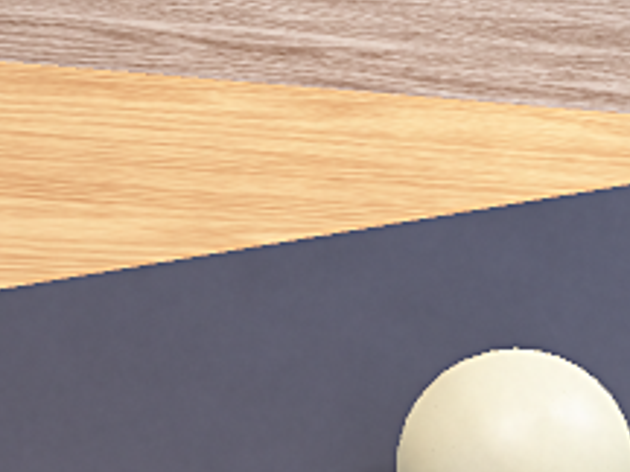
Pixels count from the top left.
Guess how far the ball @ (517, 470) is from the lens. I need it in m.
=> In camera coordinates, the ball @ (517, 470) has a depth of 0.250 m.
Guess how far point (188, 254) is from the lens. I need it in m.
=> The z-distance from the camera to point (188, 254) is 0.364 m.
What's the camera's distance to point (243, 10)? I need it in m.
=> From the lens, point (243, 10) is about 1.733 m away.
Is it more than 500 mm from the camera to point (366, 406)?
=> No.
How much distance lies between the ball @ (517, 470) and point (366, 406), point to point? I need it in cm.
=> In the real scene, the ball @ (517, 470) and point (366, 406) are separated by 8.7 cm, point to point.
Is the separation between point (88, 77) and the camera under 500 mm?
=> Yes.
